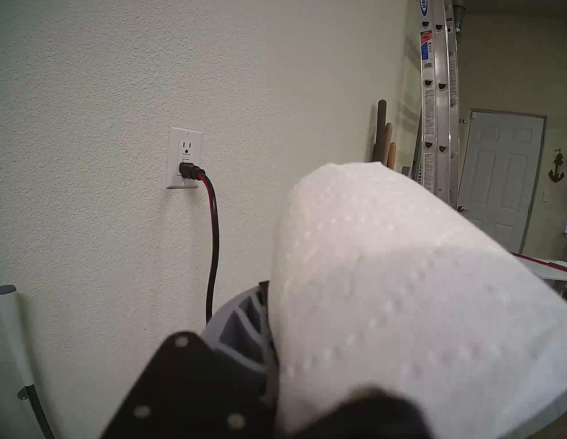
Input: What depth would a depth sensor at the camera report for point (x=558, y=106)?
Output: 236 cm
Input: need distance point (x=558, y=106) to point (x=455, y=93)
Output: 243 cm
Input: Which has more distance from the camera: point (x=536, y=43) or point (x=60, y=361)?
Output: Point (x=536, y=43)
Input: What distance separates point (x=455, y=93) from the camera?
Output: 129 cm
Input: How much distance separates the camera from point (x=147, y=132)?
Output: 47 cm
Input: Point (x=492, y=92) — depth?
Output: 279 cm
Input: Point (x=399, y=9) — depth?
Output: 116 cm
